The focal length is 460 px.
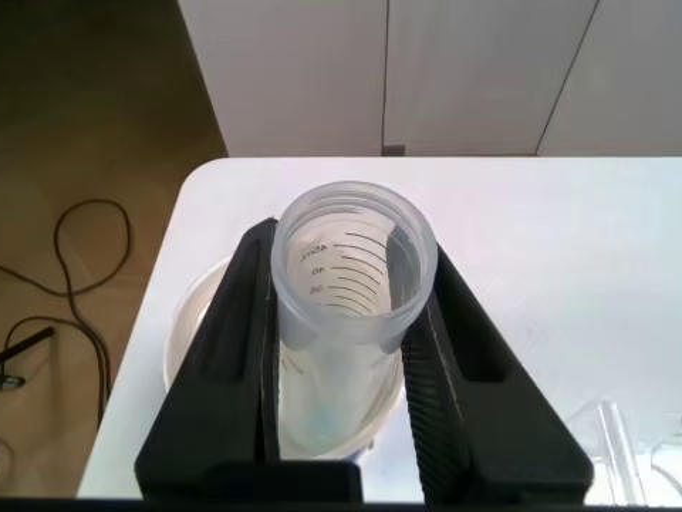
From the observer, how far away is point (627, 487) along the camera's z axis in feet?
0.655

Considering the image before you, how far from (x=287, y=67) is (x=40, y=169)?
984 millimetres

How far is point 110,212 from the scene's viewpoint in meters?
1.275

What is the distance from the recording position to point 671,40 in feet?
2.879

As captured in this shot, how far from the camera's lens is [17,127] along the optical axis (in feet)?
4.962

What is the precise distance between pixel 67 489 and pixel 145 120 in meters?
1.126

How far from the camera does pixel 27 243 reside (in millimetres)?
1234

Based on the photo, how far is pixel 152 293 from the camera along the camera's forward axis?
25.2 cm

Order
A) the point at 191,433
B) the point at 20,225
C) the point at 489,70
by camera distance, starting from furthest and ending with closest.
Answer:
the point at 20,225, the point at 489,70, the point at 191,433

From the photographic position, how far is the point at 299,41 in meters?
0.908

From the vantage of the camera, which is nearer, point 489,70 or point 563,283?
point 563,283

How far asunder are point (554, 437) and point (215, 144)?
1.449 metres

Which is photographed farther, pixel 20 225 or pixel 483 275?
pixel 20 225

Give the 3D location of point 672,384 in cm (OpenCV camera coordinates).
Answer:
(14.6, 5.7, 22.0)

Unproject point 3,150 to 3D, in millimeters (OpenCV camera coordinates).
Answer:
(-1164, -367, 1454)

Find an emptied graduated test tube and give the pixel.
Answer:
[351, 285]

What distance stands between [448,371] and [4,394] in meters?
1.238

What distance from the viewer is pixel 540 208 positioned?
273mm
